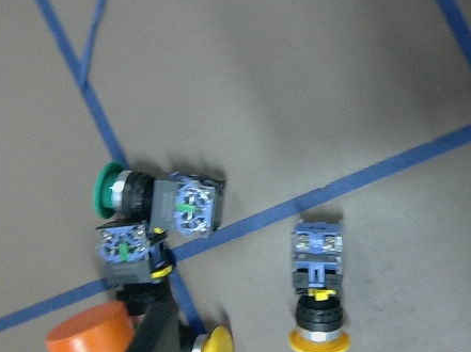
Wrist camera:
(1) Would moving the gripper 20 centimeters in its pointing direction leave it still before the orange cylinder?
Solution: No
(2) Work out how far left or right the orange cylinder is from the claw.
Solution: 12.3 centimeters left
